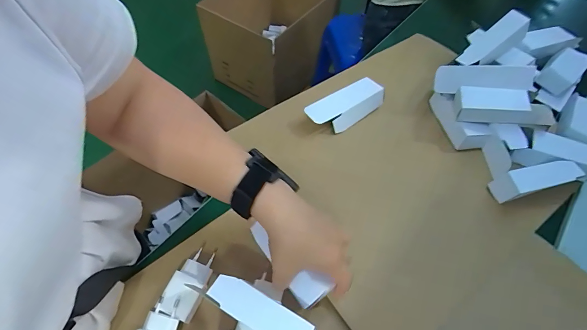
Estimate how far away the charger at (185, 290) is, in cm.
38.7
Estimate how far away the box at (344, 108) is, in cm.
52.8
